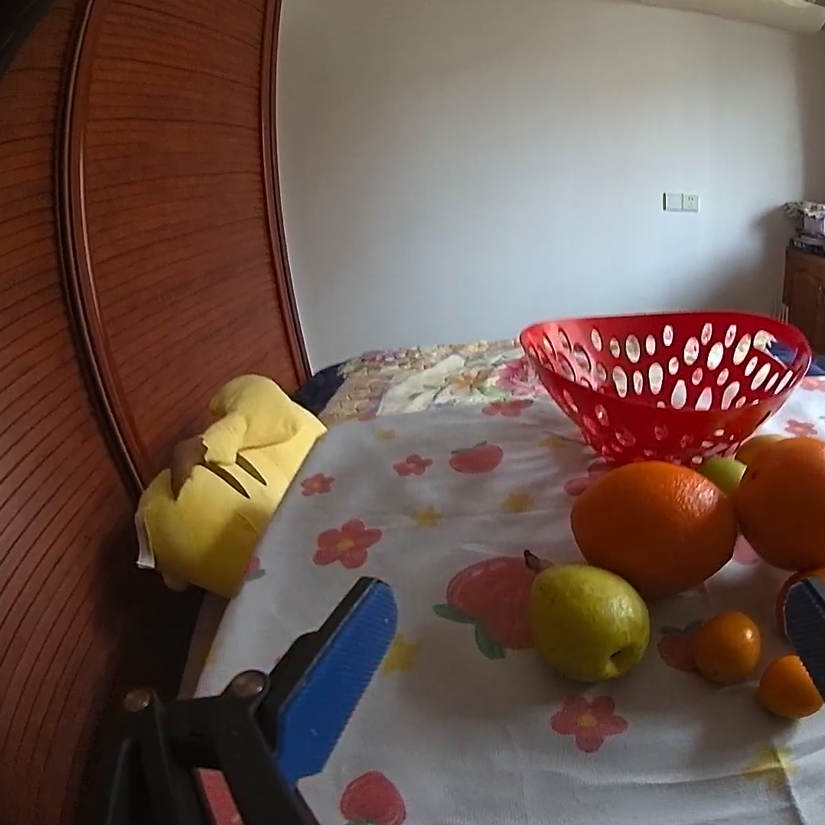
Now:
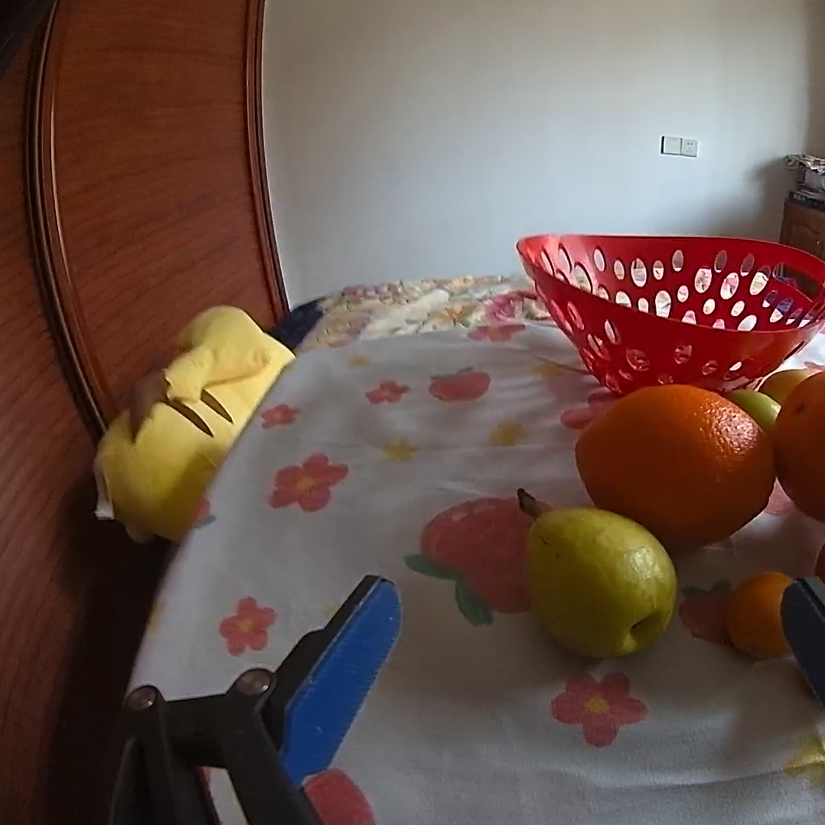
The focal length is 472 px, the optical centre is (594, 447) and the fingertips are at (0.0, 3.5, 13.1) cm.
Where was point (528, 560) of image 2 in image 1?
[532, 607]
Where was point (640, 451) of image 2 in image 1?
[618, 518]
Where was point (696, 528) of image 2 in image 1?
[667, 578]
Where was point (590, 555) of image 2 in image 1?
[576, 600]
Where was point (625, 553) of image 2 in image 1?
[604, 599]
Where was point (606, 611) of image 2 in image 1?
[589, 643]
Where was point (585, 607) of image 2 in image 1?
[572, 640]
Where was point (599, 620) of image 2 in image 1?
[584, 650]
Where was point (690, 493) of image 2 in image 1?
[660, 550]
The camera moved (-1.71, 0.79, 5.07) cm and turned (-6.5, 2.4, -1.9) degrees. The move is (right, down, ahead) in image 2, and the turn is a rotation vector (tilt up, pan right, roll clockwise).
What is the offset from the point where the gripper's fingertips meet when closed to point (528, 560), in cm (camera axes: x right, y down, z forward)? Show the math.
Match in image 1: (532, 607)
Lens distortion: too large to triangulate
Depth by eye ≈ 17.7 cm
Right of the camera ≈ -2.5 cm
Down from the camera ≈ 4.4 cm
Offset = (right, down, depth) − fingertips = (-2.5, 4.4, 17.7) − (0.0, 3.5, 13.1) = (-2.5, 0.9, 4.6) cm
Is that point where the fingertips would close? no
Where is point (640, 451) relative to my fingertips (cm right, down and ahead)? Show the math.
Match in image 1: (618, 518)
Lens distortion: small
Corrected for the turn = (618, 518) rotated by (6.5, -2.4, 1.9) degrees = (597, 464)
Parallax in x = 597 − 640 = -43 px
Pixels from centre = 597 − 594 = 3 px
Depth = (focal length × move right − pixels from centre × move ahead) ÷ parallax = (472 × (-1.71) − 3 × 5.07) ÷ (-43) = (-807.12 − 15.21) ÷ (-43) = -822.33 ÷ (-43) = 19.1 cm
Right of the camera = (x − centre x) × depth ÷ focal length = (640 − 594) × 19.1 ÷ 472 = 1.9 cm
Down from the camera = (y − centre y) × depth ÷ focal length = (451 − 447) × 19.1 ÷ 472 = 0.2 cm
Offset = (right, down, depth) − fingertips = (1.9, 0.2, 19.1) − (0.0, 3.5, 13.1) = (1.9, -3.3, 6.0) cm
Is that point where the fingertips would close? no
